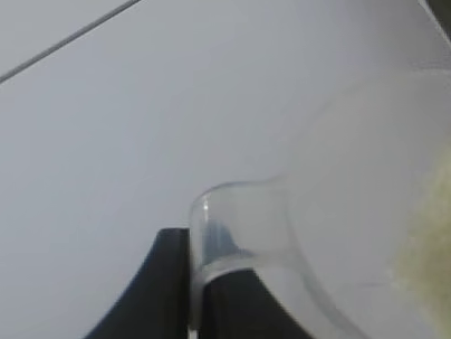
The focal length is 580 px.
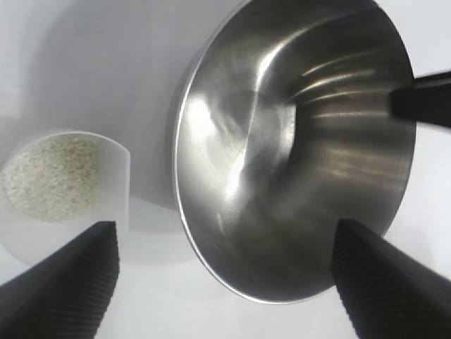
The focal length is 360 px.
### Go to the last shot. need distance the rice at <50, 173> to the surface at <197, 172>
Roughly 10.9 cm in a straight line.

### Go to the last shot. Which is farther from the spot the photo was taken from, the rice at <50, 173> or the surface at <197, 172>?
The surface at <197, 172> sits farther back.

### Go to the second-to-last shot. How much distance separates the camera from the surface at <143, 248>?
The surface at <143, 248> sits about 50.0 cm away.

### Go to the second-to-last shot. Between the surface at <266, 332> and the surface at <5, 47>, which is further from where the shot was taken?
The surface at <5, 47> sits farther back.

